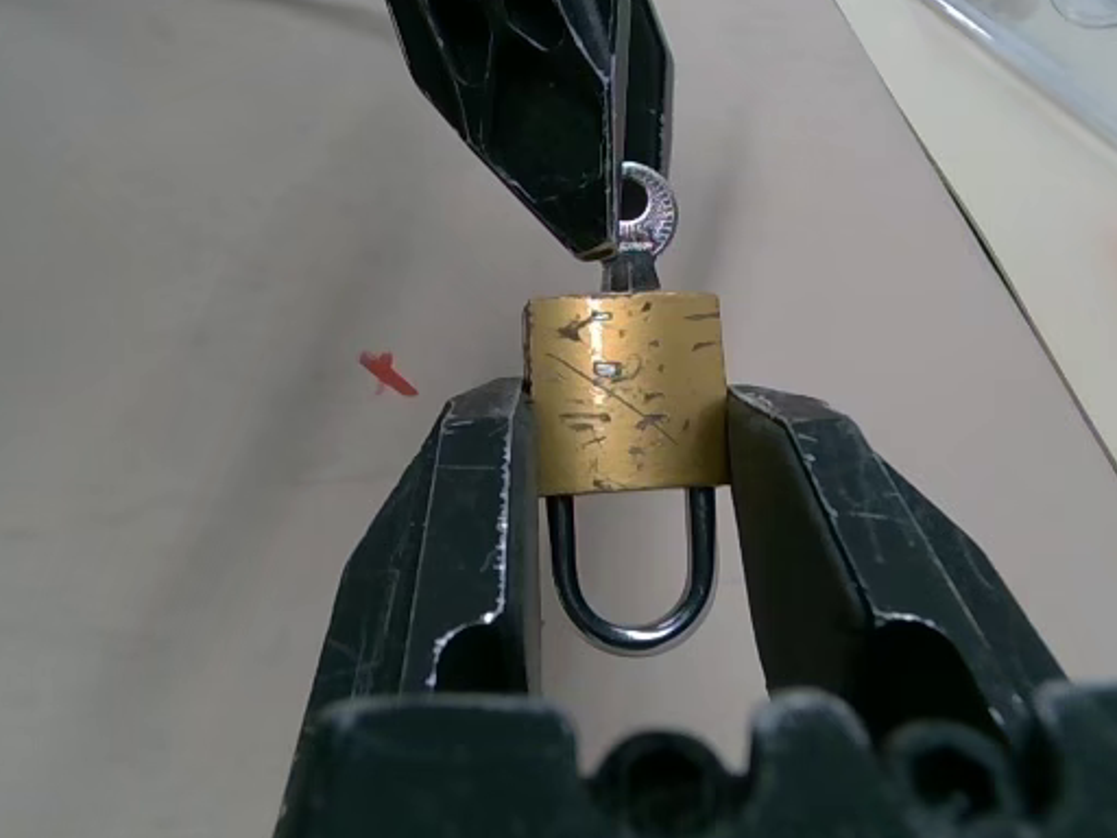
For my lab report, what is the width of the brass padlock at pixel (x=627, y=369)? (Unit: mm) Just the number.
22

